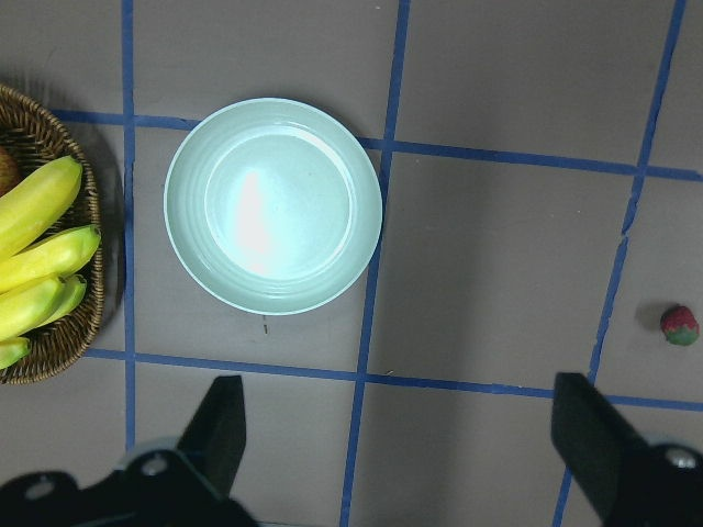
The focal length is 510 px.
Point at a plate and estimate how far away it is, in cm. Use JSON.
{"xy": [271, 194], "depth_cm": 47.3}
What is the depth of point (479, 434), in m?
0.544
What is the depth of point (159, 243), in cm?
49.0
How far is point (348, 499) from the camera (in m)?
0.563
